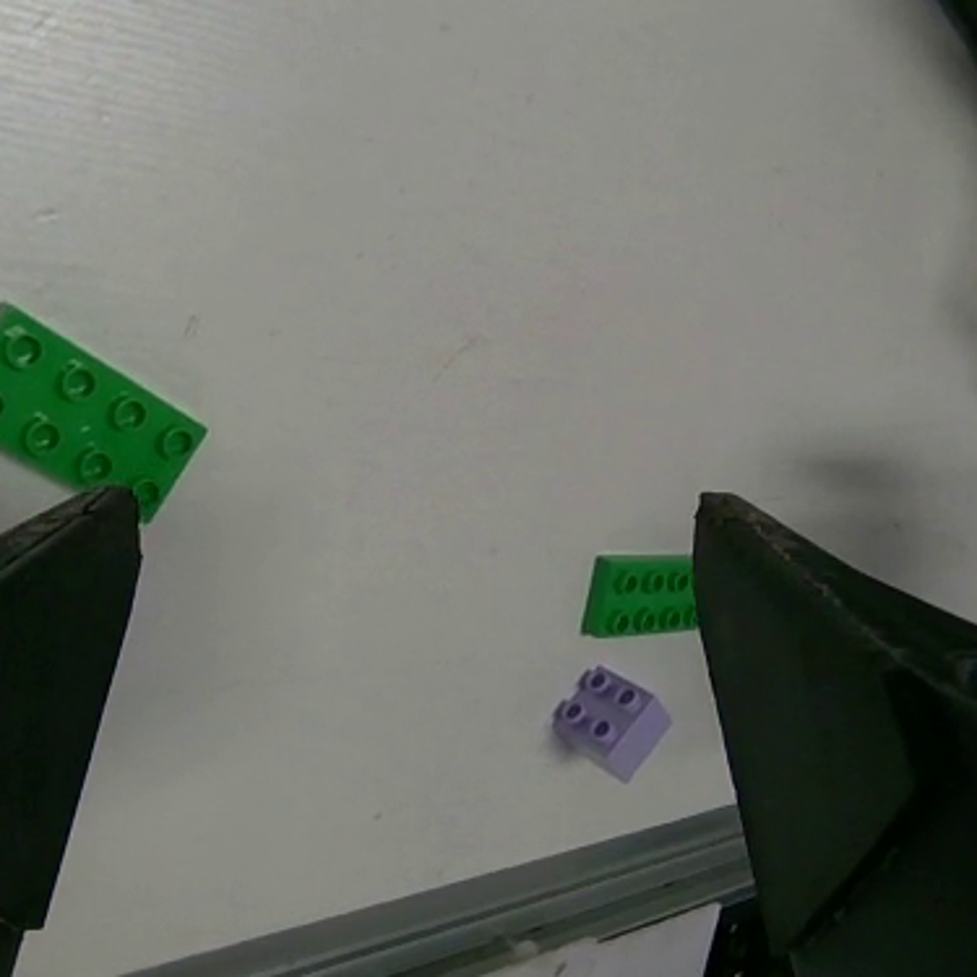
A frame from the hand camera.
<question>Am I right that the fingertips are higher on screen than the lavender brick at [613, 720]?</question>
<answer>yes</answer>
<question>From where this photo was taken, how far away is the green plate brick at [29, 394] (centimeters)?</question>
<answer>about 25.5 cm</answer>
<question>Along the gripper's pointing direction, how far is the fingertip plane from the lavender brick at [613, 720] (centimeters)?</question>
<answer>about 7.4 cm</answer>
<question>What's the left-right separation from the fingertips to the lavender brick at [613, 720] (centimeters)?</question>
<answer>right: 7.0 cm</answer>
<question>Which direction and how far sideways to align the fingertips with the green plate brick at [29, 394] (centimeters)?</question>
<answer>left: 9.9 cm</answer>
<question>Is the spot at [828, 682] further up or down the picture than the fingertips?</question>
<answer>down</answer>
